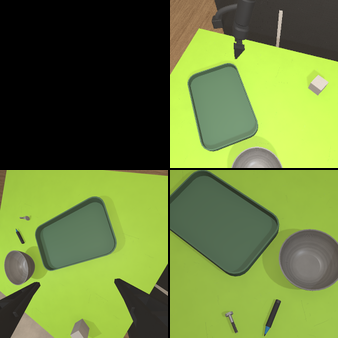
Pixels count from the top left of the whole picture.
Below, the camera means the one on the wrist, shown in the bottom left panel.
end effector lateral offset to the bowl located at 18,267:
32.3 cm to the left
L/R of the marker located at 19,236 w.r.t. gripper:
Left
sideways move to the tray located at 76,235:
1.9 cm to the left
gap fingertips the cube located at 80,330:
29.9 cm
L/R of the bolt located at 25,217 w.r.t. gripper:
Left
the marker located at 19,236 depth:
35.1 cm
